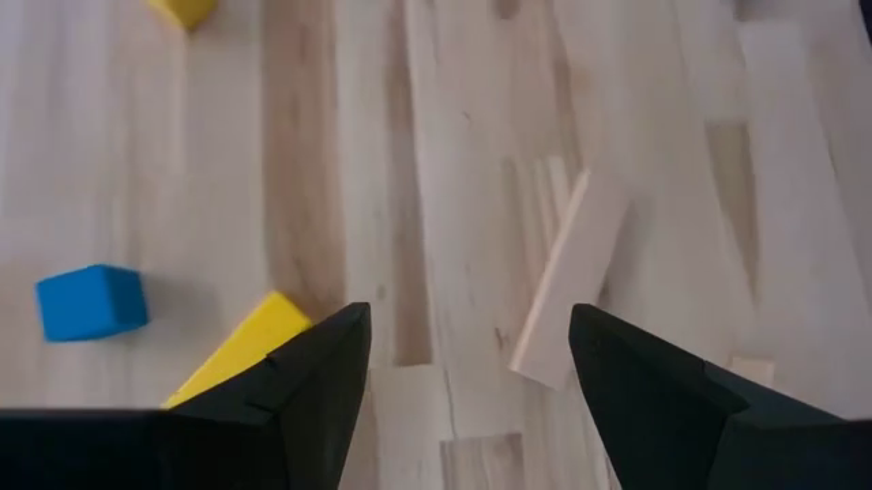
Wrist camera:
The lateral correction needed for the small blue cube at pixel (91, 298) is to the left.
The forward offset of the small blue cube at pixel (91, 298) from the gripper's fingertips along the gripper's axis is 0.08 meters.
